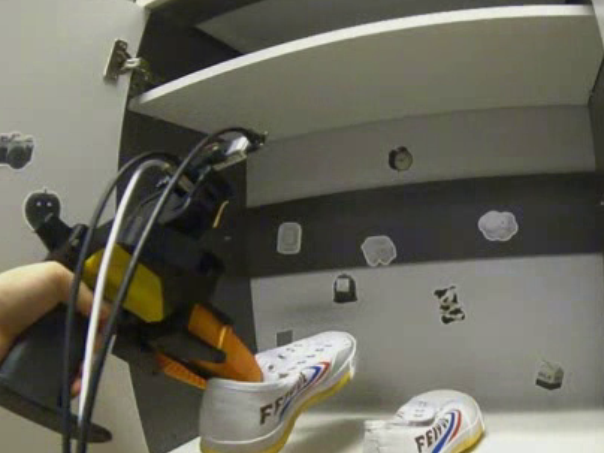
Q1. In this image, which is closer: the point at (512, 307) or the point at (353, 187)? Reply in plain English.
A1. It looks like the point at (512, 307) is nearer.

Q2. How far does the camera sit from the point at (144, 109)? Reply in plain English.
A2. It's about 557 millimetres away.

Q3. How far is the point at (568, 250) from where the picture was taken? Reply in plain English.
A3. That's 529 millimetres.

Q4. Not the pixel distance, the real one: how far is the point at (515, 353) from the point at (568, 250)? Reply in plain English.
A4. Around 170 millimetres.

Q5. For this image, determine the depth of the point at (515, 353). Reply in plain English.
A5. Maybe 541 millimetres.

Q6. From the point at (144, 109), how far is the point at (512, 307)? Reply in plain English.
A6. roughly 549 millimetres

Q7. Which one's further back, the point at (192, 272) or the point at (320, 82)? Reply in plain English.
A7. Farther: the point at (320, 82)

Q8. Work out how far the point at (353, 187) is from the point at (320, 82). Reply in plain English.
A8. My estimate is 198 millimetres.

